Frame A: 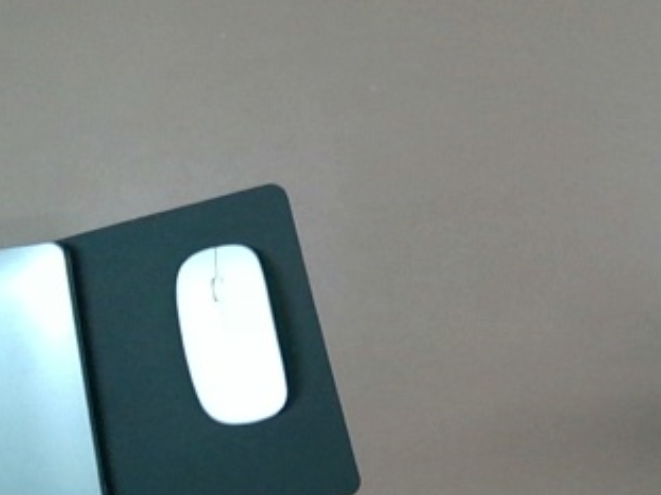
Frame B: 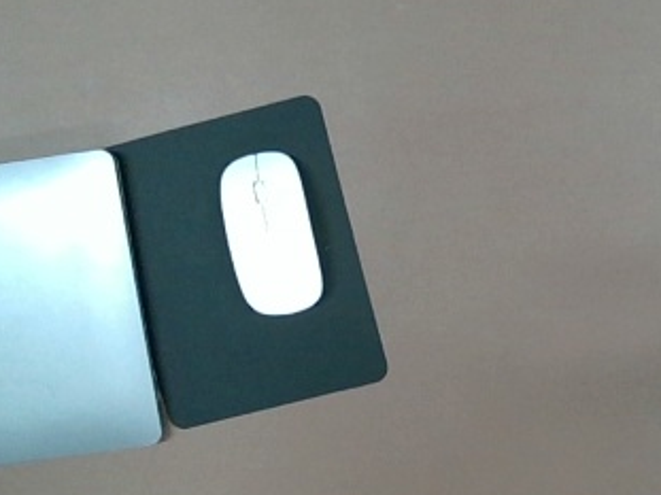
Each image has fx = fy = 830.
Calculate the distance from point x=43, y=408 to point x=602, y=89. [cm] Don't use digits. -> Forty-six centimetres
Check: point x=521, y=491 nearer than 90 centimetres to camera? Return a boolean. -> True
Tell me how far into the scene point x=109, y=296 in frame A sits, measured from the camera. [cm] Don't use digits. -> Fifty-five centimetres
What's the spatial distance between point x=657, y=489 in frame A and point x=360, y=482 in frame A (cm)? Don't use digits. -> Nineteen centimetres
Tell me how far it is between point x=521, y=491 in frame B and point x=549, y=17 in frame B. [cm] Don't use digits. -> Thirty-four centimetres
